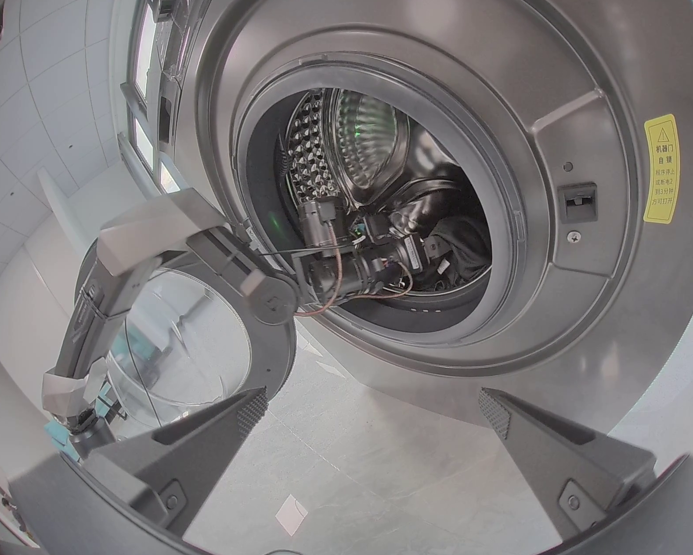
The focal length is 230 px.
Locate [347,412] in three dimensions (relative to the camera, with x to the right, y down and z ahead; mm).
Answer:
(-3, 392, 606)

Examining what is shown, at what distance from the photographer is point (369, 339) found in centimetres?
38.0

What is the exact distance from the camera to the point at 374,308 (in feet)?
1.152

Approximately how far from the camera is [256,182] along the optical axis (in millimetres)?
266

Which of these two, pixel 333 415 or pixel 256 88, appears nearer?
pixel 256 88

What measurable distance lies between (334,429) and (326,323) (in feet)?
1.234

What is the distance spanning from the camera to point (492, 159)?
0.323 feet

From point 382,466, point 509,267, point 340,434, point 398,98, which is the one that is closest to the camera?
point 398,98

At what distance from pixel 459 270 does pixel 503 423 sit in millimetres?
242

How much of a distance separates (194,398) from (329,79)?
55.7 cm

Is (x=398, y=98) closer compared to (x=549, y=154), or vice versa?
(x=549, y=154)

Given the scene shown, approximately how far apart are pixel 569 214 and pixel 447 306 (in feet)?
0.680

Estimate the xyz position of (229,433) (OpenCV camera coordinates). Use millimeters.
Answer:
(-44, 57, 70)

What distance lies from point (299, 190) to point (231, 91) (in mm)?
204

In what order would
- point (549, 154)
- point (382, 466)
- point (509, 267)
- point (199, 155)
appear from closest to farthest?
point (549, 154) < point (509, 267) < point (199, 155) < point (382, 466)

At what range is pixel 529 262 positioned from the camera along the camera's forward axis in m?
0.125

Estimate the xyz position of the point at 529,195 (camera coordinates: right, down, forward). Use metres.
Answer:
(0.101, -0.046, 0.099)

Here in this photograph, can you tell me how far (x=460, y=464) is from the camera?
344 millimetres

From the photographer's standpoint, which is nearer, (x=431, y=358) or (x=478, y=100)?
(x=478, y=100)

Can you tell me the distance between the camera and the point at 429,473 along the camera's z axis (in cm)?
36.2

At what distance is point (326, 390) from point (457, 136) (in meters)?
0.776

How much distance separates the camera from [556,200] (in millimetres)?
91

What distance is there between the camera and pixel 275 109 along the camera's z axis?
0.172 m
